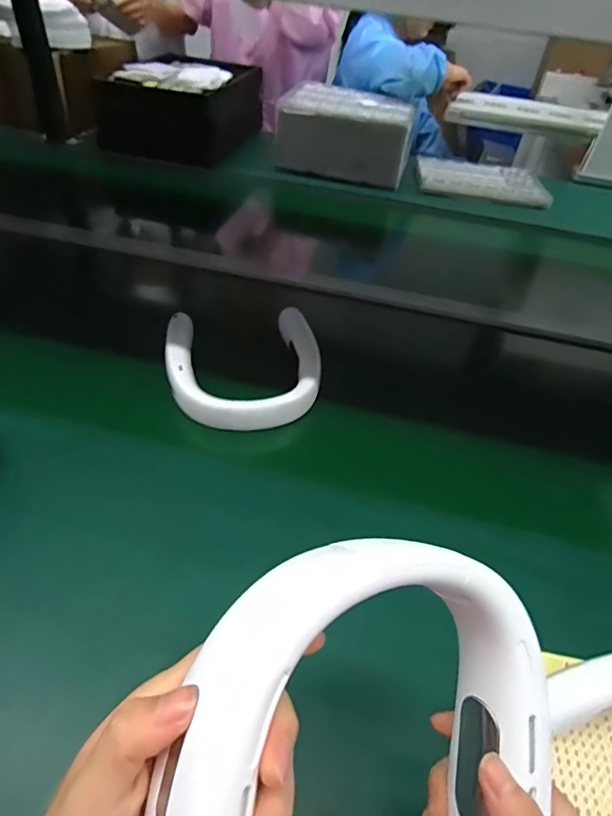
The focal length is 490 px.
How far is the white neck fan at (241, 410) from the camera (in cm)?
62.1
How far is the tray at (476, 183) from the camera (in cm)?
127.1
